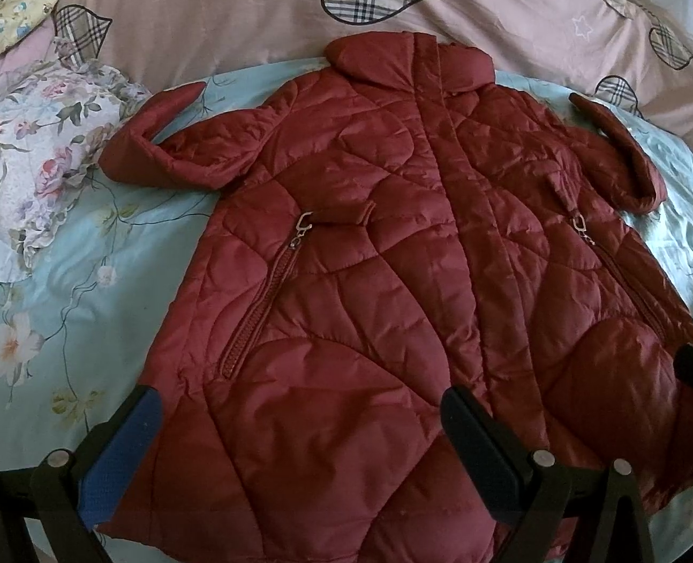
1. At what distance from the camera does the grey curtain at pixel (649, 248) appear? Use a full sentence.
This image doesn't seem to have a grey curtain in it.
2. Locate the light blue floral sheet with one point.
(65, 274)
3. Find the depth of the spot at (549, 259). Use a full sentence.
The spot at (549, 259) has a depth from the camera of 27 centimetres.
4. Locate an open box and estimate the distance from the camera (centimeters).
I don't see an open box.
5. At which pixel can you see the dark red quilted coat, and how far away, in centimeters?
(370, 262), 27 centimetres
